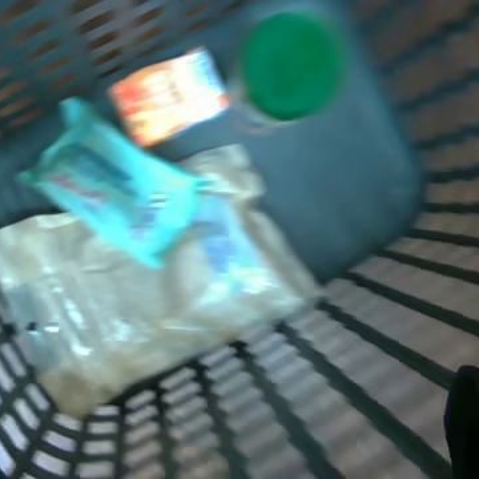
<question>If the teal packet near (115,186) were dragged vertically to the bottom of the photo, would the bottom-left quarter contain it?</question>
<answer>Yes.</answer>
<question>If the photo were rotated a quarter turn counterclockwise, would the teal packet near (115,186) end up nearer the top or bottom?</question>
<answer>Bottom.</answer>
